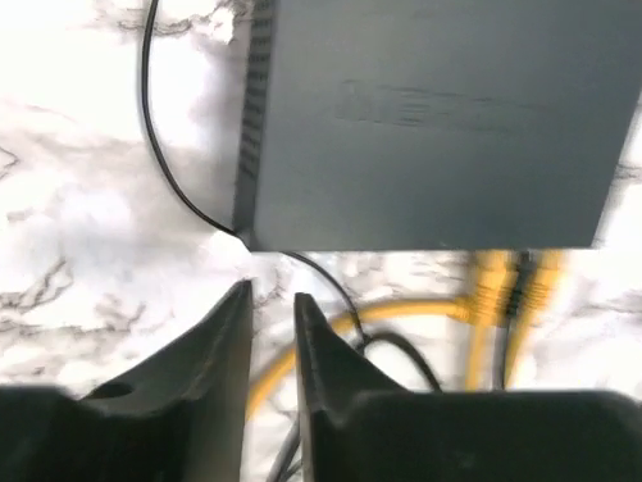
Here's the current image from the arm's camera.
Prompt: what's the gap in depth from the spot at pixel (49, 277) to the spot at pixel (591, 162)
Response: 0.043 meters.

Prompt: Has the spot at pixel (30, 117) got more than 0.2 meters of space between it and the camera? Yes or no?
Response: No.

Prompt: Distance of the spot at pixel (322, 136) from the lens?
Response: 0.155 meters.

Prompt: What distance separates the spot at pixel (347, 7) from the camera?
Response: 0.144 meters.

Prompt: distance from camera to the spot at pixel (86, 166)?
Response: 0.154 meters.

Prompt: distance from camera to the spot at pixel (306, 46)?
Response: 0.143 meters.

